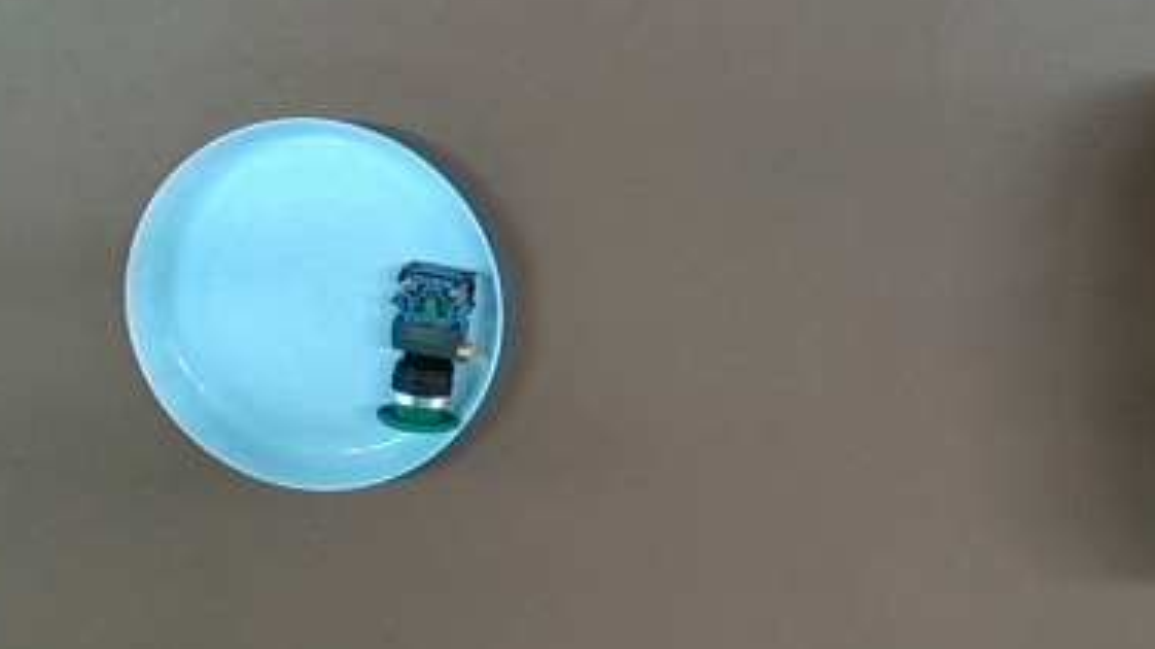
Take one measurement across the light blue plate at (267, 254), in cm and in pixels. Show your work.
Actual span ≈ 18.4 cm
Opposite edges: (315, 118), (315, 489)
Apparent span = 489 − 118 = 371 px
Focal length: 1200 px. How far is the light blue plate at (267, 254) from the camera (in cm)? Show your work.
Depth = focal length × actual span / apparent span = 1200 × 18.4 / 371 = 59.5 cm
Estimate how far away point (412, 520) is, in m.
0.615
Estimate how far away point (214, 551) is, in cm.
62.2
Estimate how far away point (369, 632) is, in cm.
62.7
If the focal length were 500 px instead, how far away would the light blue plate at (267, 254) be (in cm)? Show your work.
Depth = focal length × actual span / apparent span = 500 × 18.4 / 371 = 24.8 cm
